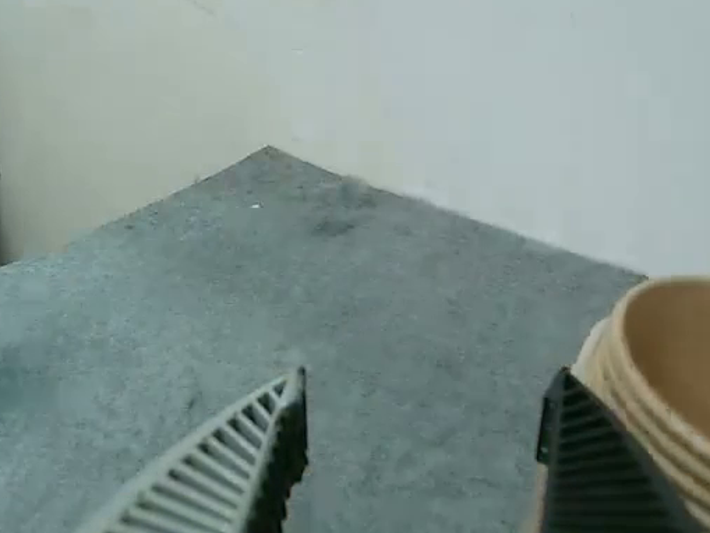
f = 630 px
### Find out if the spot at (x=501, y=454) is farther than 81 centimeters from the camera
no

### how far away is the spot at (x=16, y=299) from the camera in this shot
39.9 centimeters

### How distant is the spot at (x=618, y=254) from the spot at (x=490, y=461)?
26.5 centimeters

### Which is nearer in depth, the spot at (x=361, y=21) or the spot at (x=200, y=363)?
the spot at (x=200, y=363)

